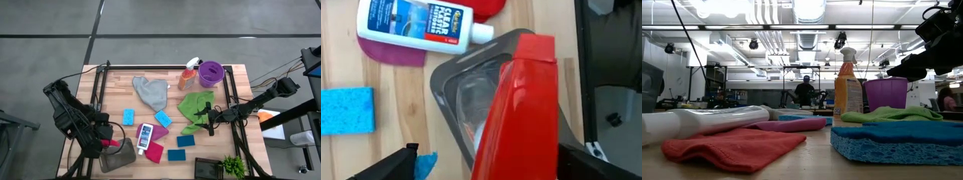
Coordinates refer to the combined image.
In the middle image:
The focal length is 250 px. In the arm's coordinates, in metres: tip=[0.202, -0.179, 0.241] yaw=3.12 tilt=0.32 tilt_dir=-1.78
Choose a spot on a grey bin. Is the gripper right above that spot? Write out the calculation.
Grey bin: pixel (446, 85)
Going straight down, the gripper lands at: (487, 154)
Error right in the picture ≈ -0.021 m
Error up in the picture ≈ 0.048 m
Picture right, in the arm's axes = (cos(yaw), sin(yaw)) = (cos(3.12), sin(3.12)) = (-1.000, 0.022)
Picture up, in the arm's axes = (-sin(yaw), cos(yaw)) = (-0.022, -1.000)
Move = error right × picture right + error up × picture up = -0.021 × (-1.000, 0.022) + 0.048 × (-0.022, -1.000) = (0.020, -0.048) m
Target = tip + move = (0.202, -0.179) + (0.020, -0.048) = (0.222, -0.227) m
Length of the move = √(0.020² + (-0.048)²) = 0.052 m
Lined up (within 0.02 m)? 0.052 ≥ 0.02, so no
